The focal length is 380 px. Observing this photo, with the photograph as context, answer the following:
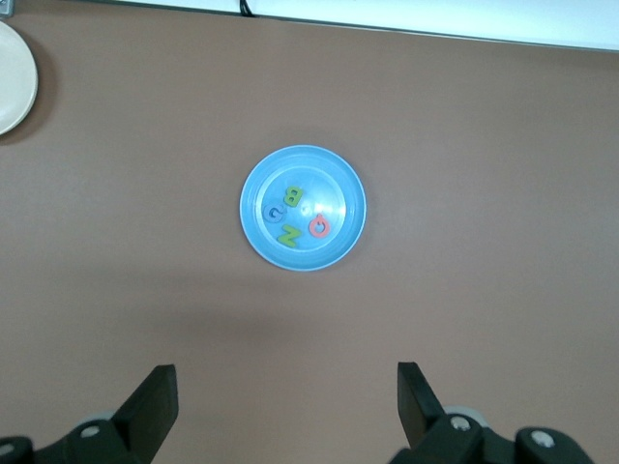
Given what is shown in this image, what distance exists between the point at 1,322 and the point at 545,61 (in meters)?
0.994

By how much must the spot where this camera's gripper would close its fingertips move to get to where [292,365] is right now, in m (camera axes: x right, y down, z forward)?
(-0.021, 0.156, 0.444)

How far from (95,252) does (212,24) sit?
423 millimetres

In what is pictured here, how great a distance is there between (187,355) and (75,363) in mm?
185

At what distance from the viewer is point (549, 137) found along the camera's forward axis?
0.610 metres

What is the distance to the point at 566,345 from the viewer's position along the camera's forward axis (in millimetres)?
607

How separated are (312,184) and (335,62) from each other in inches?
8.08

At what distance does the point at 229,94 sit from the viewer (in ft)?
2.010

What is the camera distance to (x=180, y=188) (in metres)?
0.612

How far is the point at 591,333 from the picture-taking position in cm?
60.7

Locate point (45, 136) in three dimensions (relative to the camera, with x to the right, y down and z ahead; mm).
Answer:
(-440, -160, 613)

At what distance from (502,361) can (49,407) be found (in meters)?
0.745

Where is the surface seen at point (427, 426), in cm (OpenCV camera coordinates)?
(3.5, 5.8, 11.1)

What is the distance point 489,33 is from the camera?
23.85 inches

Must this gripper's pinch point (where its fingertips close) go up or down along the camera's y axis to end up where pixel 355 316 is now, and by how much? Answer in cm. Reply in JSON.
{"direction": "down", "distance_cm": 7.5}

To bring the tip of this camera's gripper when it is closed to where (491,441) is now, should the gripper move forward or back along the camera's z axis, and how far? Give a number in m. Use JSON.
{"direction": "back", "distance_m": 0.062}

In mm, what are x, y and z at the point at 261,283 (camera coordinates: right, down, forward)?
(-82, 82, 610)

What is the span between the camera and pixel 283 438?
1.992 feet

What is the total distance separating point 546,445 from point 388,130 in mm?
568

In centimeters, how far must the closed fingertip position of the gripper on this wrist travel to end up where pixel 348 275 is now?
45.1

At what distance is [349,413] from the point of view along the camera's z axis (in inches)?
23.89

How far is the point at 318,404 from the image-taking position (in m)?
0.607
